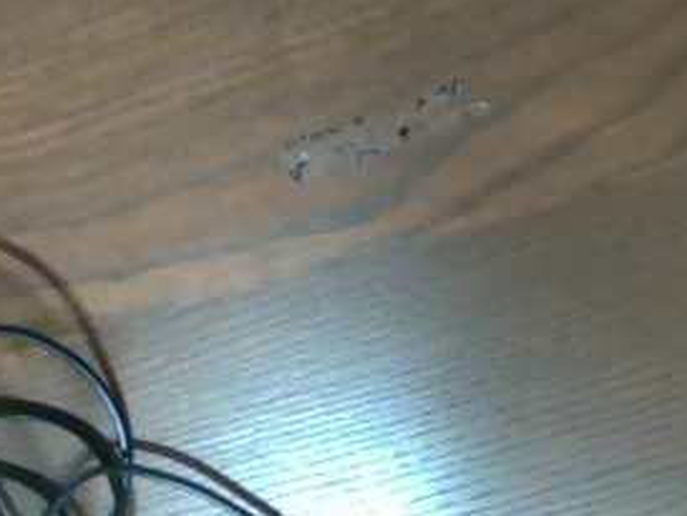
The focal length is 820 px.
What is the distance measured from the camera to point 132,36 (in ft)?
1.034

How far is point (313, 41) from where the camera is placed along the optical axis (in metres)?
0.309

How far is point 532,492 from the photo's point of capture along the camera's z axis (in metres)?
0.334

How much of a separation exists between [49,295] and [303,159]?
0.395ft

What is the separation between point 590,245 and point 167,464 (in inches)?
7.68

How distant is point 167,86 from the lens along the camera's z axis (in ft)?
1.041

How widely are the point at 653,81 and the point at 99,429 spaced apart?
0.858 feet

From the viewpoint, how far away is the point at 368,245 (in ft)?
1.055

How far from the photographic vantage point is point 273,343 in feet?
1.090

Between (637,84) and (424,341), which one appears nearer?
(637,84)

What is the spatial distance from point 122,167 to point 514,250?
0.519 ft

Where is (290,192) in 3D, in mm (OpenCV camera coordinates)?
(-21, -26, 321)

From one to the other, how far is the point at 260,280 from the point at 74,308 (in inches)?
3.12

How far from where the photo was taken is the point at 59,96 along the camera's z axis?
0.322 meters

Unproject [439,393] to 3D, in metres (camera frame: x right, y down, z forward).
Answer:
(0.039, 0.054, 0.330)

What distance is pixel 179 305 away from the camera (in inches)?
13.11

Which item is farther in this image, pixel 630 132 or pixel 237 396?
pixel 237 396

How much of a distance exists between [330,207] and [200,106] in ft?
0.211

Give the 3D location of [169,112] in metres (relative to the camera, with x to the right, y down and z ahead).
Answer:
(-0.068, -0.057, 0.319)

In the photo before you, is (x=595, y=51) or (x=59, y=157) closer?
(x=595, y=51)

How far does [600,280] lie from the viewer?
12.43 inches
